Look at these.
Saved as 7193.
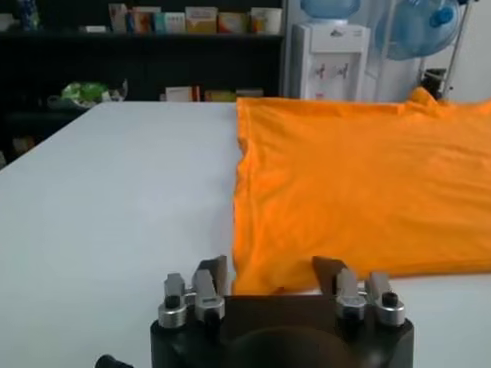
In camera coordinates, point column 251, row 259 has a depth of 0.23 metres.
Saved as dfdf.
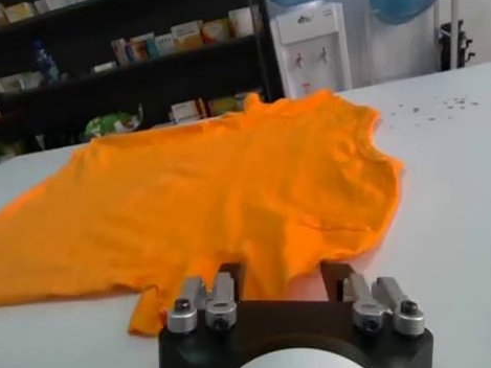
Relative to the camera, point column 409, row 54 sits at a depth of 1.69 metres.
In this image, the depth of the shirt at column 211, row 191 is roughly 0.40 metres.
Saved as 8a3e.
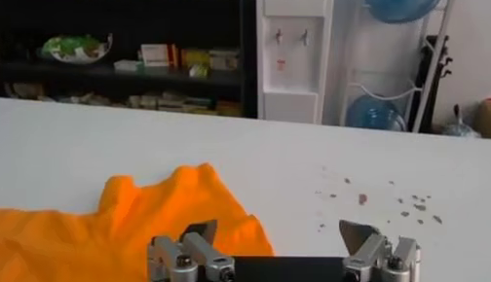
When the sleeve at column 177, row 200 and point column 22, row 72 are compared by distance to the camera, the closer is the sleeve at column 177, row 200.
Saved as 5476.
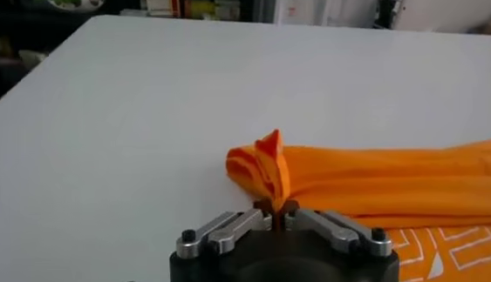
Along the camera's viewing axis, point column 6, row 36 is 1.75 metres out.
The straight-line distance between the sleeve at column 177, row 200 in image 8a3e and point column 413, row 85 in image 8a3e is 1.59 metres.
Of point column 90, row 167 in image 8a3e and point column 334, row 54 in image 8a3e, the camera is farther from point column 334, row 54 in image 8a3e.
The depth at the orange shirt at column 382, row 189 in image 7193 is 0.33 metres.
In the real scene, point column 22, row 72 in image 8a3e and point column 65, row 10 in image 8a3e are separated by 0.42 metres, point to point.
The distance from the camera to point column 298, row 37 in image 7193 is 1.48 metres.
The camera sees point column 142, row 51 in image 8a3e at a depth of 1.74 metres.
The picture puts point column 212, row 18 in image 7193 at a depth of 1.61 metres.
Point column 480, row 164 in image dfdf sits 0.30 metres from the camera.
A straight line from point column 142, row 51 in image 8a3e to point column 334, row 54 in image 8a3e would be 1.00 metres long.
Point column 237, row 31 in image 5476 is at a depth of 0.53 metres.
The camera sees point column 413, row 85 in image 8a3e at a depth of 1.58 metres.
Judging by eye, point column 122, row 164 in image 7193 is 0.39 metres from the camera.
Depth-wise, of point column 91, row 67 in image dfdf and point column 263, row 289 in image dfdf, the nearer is point column 263, row 289 in image dfdf.
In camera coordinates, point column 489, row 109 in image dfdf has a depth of 0.39 metres.
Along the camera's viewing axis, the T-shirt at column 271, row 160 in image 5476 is 0.25 metres out.
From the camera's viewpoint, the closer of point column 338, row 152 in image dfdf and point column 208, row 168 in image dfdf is point column 338, row 152 in image dfdf.
